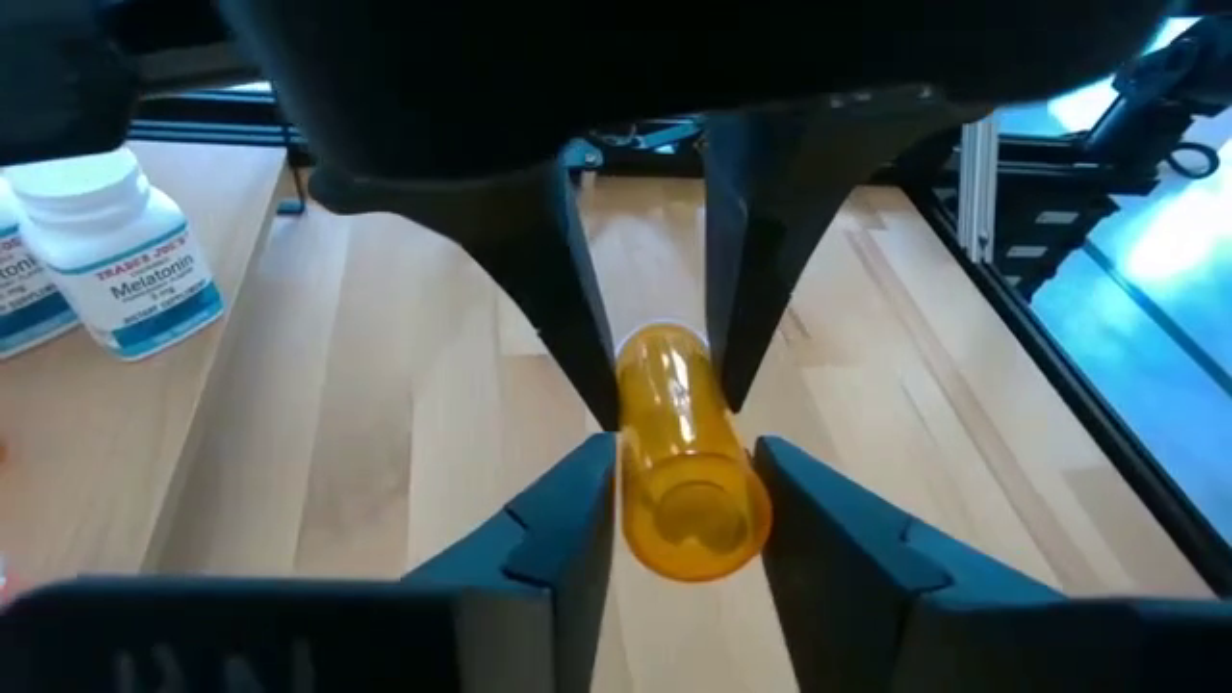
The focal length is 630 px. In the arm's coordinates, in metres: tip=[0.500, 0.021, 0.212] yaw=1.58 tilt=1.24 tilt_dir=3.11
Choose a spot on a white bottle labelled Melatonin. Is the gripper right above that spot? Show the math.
White bottle labelled Melatonin: pixel (118, 251)
Where the gripper would land: (678, 460)
Offset right in the picture ≈ -0.206 m
Offset up in the picture ≈ 0.144 m
Picture right, in the arm's axes = (cos(yaw), sin(yaw)) = (cos(1.58), sin(1.58)) = (-0.009, 1.000)
Picture up, in the arm's axes = (-sin(yaw), cos(yaw)) = (-1.000, -0.009)
Move = offset right × picture right + offset up × picture up = -0.206 × (-0.009, 1.000) + 0.144 × (-1.000, -0.009) = (-0.142, -0.207) m
Target = tip + move = (0.500, 0.021) + (-0.142, -0.207) = (0.358, -0.186) m
Distance to move = √((-0.142)² + (-0.207)²) = 0.251 m
Lined up (within 0.02 m)? 0.251 ≥ 0.02, so no
